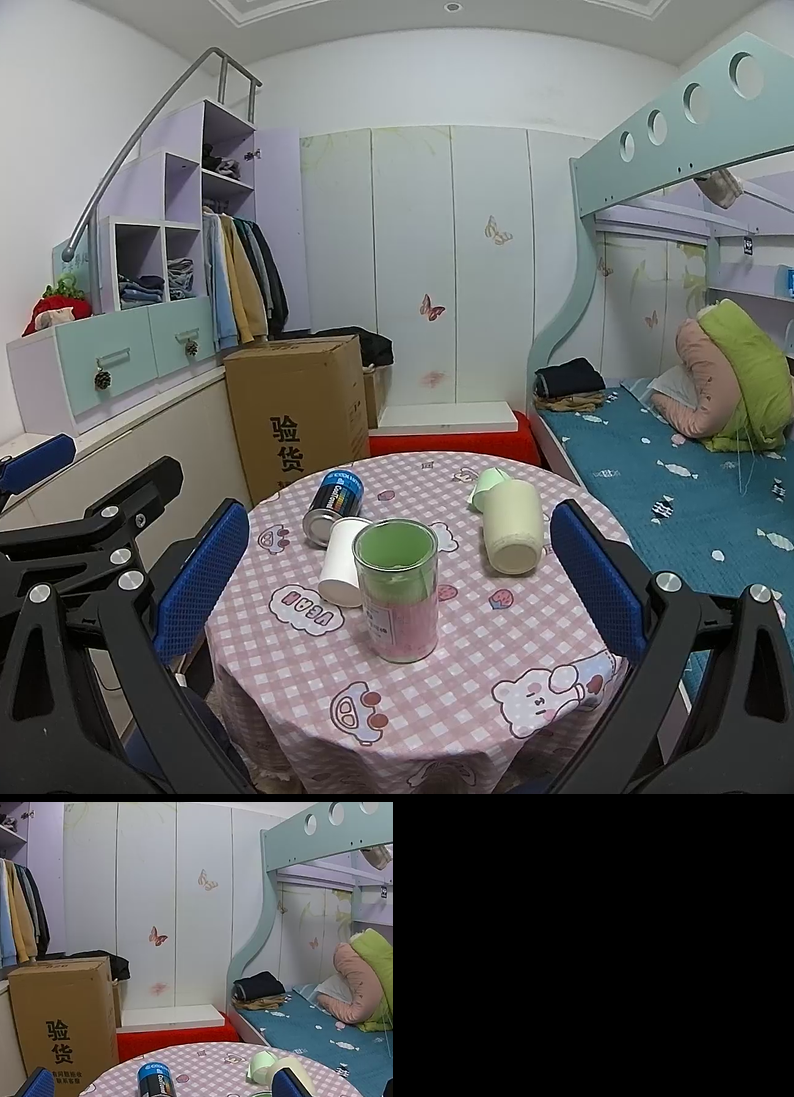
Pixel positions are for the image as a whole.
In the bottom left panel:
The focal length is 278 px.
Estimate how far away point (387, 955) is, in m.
1.27
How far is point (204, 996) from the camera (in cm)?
196.1
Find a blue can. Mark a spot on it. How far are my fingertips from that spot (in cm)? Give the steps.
Where the fingertips would meet: pixel (162, 1064), depth ~ 13.1 cm
Blue can: pixel (156, 1090), depth ~ 42.5 cm
Ahead = object depth - fingertip depth = 42.5 - 13.1 = 29.4 cm
Right of the fingertips ~ -1.0 cm
Down from the fingertips ~ 12.2 cm
Straight-line distance = sqrt(ahead**2 + right**2 + down**2) = sqrt(29.4**2 + (-1.0)**2 + 12.2**2) = 31.8 cm
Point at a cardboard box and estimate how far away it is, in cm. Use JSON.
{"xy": [68, 1035], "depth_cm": 118.3}
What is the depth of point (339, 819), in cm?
93.3
